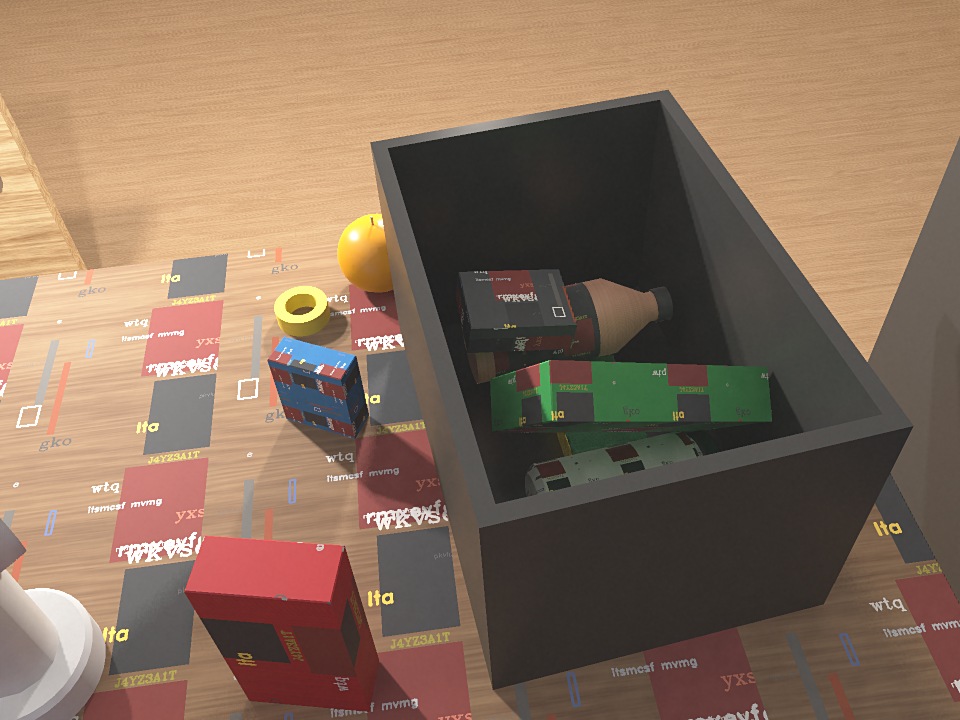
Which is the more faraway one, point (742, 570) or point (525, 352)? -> Point (525, 352)
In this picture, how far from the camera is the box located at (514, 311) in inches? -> 28.0 in
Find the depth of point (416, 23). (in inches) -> 123.2 in
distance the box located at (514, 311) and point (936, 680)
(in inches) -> 16.0 in
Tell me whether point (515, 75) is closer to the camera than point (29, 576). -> Nope
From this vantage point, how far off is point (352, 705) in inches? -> 25.1 in
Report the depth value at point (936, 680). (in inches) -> 25.3 in
